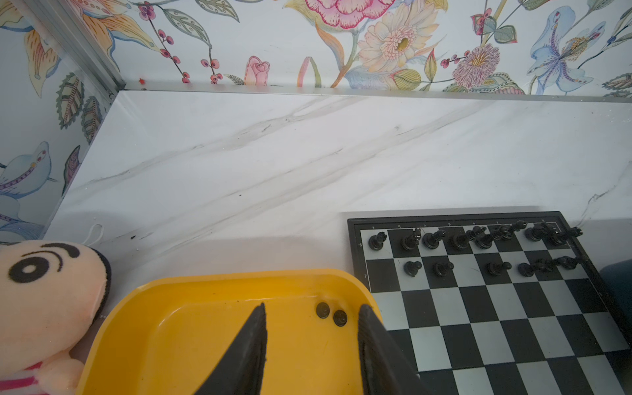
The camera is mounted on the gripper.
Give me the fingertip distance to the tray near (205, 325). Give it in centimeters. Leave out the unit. 21
